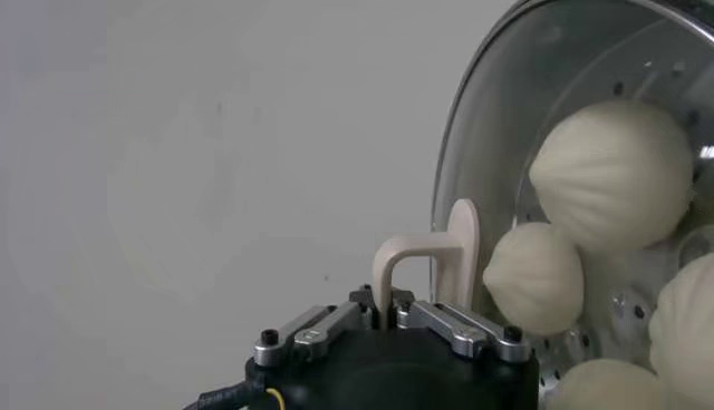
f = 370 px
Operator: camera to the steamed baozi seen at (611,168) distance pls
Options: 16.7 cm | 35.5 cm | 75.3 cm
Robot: 16.7 cm
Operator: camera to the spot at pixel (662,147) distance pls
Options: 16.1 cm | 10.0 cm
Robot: 16.1 cm
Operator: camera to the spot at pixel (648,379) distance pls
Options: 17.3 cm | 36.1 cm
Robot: 17.3 cm
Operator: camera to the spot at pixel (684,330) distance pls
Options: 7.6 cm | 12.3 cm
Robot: 12.3 cm
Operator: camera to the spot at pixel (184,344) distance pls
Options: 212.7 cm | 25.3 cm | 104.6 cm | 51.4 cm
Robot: 51.4 cm
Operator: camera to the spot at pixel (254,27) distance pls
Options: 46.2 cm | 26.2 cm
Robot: 46.2 cm
